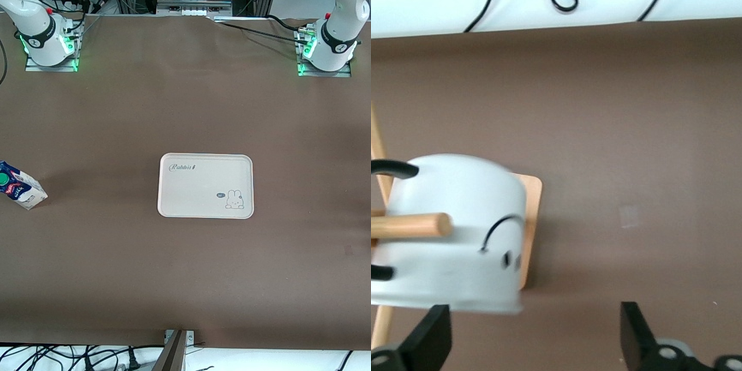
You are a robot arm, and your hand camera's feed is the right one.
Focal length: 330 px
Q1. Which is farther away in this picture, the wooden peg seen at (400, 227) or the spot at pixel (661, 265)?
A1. the spot at pixel (661, 265)

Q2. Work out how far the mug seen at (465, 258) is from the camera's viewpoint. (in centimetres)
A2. 17.0 cm

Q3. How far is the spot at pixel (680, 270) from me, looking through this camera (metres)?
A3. 0.449 m

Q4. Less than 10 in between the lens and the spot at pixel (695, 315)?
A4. no

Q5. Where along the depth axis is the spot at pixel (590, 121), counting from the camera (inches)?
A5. 18.9 in

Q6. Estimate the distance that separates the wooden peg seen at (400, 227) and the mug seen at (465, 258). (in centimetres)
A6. 3.9 cm

